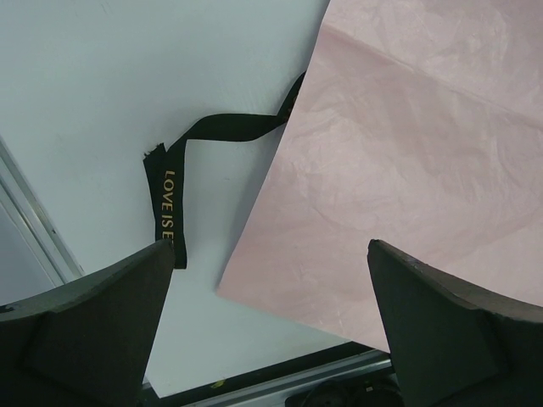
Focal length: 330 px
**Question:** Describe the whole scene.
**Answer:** A creased pale pink sheet lies on a white surface, with a dark ribbon carrying gold lettering partly tucked beneath it. Two dark gripper fingers reach in from the lower left and lower right. Metallic edging runs along the left side and bottom of the white surface, with a darker area beyond the bottom edge.

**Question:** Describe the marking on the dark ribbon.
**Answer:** It has gold-coloured capital letters running along it, with "LOVE IS" readable before the rest is hidden.

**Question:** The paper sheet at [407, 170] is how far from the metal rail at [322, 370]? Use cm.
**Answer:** 24.2

